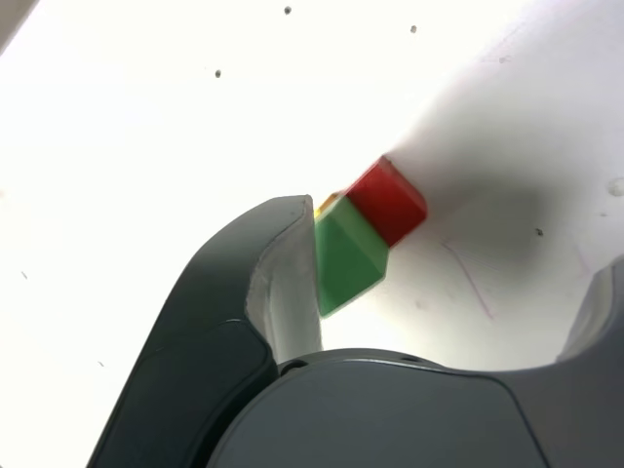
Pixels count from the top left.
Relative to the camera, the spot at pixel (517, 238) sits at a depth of 23.2 cm.
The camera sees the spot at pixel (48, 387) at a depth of 39.3 cm.
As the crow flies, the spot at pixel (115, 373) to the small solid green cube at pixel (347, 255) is 28.8 cm.
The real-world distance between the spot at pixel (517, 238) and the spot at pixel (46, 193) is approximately 35.6 cm.
